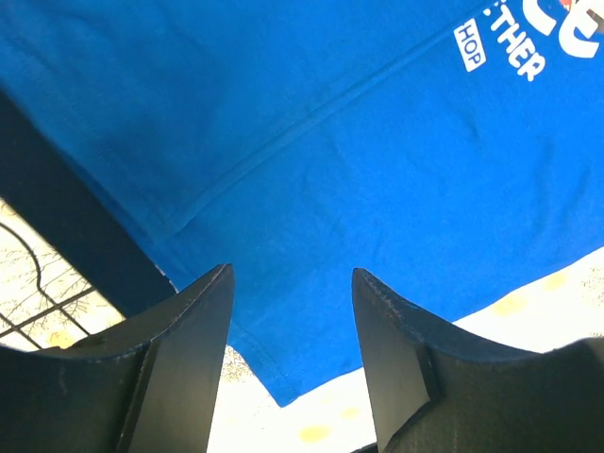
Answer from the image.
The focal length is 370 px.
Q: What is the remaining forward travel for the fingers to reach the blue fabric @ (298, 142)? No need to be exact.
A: approximately 0.10 meters
